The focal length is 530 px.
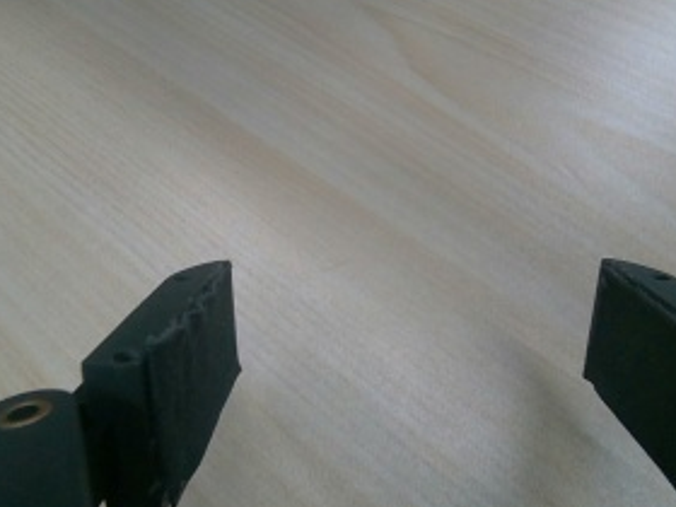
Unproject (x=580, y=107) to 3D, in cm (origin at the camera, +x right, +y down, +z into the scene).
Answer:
(7.8, -4.7, 16.3)

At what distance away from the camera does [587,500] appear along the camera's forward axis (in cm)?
10.8

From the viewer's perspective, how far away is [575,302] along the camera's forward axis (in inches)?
5.13

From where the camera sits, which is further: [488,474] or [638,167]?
[638,167]

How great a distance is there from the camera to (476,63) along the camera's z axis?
0.574ft

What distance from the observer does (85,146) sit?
0.162 metres

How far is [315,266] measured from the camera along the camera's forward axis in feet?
0.454

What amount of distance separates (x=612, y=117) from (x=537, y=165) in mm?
34

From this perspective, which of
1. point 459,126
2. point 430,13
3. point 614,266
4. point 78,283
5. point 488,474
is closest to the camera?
point 614,266

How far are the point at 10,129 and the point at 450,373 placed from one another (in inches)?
5.93

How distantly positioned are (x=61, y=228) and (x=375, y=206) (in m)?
0.087

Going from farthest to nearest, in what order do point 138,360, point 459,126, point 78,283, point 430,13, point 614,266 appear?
point 430,13 → point 459,126 → point 78,283 → point 614,266 → point 138,360

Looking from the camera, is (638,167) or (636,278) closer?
(636,278)

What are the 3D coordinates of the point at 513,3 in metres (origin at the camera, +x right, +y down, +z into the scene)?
(0.065, -0.093, 0.191)

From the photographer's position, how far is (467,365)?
0.123 m

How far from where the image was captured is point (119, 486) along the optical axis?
67 millimetres

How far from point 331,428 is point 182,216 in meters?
0.072

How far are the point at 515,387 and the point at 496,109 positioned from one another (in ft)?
0.292

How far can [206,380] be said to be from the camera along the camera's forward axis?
0.272ft

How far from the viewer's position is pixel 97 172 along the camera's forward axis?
0.157 metres

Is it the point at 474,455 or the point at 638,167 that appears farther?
the point at 638,167

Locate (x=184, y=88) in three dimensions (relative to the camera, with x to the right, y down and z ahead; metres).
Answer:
(-0.050, -0.054, 0.174)

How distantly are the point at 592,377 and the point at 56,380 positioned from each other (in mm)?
119
